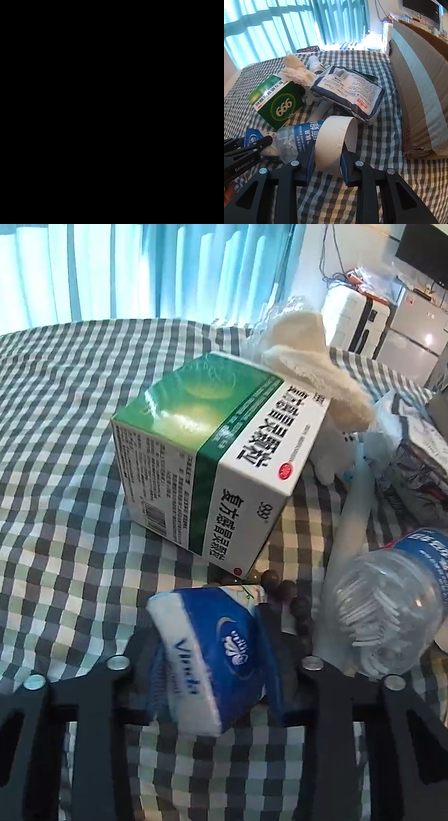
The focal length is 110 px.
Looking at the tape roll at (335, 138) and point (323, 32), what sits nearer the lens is the tape roll at (335, 138).
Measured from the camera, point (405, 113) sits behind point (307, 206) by 4.2 centimetres.
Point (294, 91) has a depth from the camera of 19.6 centimetres.
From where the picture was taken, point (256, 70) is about 38.4 centimetres away.
